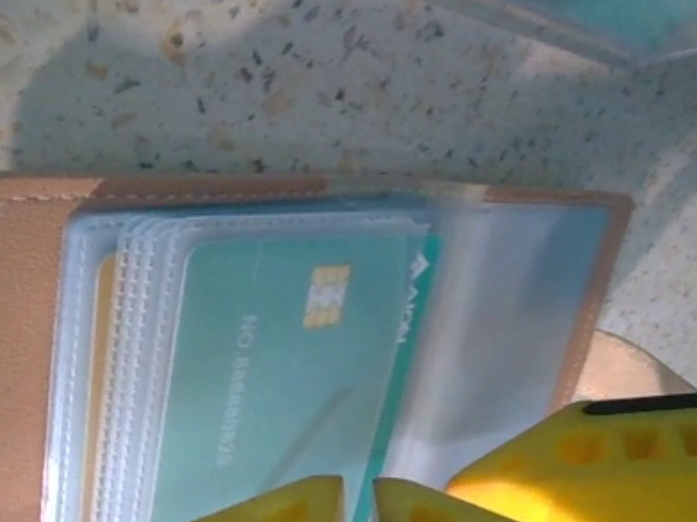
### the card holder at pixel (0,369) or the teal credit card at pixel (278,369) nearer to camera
card holder

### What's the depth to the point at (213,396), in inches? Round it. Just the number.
4

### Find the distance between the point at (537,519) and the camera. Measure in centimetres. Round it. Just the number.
13

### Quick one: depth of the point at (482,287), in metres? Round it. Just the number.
0.15

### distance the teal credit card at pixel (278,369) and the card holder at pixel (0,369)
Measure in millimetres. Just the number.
42

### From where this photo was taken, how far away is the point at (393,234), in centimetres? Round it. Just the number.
12

